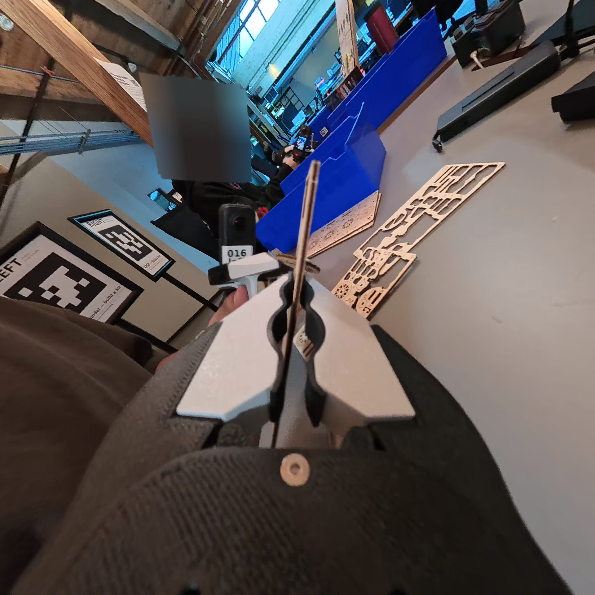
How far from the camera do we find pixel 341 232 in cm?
43.8

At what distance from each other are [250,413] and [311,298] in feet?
0.190

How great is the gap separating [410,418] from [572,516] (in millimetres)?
111

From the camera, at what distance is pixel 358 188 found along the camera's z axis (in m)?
0.441

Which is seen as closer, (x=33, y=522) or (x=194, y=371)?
(x=194, y=371)

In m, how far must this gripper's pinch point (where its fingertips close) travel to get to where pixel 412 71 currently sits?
0.803

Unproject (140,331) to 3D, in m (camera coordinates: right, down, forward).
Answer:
(-0.515, 0.110, 0.818)

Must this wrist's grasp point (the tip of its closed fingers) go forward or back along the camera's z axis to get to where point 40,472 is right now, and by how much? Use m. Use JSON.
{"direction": "forward", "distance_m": 0.041}

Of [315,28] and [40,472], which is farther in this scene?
[315,28]

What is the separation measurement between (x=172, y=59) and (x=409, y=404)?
6.926 meters

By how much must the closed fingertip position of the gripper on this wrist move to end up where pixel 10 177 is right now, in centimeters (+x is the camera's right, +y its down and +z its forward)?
(-374.6, -155.2, 310.4)

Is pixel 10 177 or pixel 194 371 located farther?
pixel 10 177

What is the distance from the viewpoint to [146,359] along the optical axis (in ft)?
1.343

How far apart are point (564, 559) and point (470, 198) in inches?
10.87

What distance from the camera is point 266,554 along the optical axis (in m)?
0.040

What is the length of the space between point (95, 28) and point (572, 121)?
17.201 feet

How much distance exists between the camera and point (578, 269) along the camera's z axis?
0.508ft

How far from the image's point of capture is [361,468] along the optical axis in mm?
50

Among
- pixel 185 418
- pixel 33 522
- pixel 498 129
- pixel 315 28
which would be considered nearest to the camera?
pixel 185 418

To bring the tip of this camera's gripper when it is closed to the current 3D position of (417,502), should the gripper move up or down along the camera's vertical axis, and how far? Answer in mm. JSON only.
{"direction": "down", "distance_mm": 52}

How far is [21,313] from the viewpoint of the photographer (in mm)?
282

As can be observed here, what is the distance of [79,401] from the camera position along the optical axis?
9.42 inches

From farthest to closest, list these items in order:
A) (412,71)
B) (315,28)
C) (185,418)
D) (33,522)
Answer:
(315,28), (412,71), (33,522), (185,418)

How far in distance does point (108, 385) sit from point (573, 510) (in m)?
0.361

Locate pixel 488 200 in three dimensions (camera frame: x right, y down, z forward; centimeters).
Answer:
(18.7, -9.5, 24.4)

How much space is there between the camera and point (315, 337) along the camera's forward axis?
104mm

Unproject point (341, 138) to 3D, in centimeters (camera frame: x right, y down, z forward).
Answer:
(10.0, -36.0, 56.5)
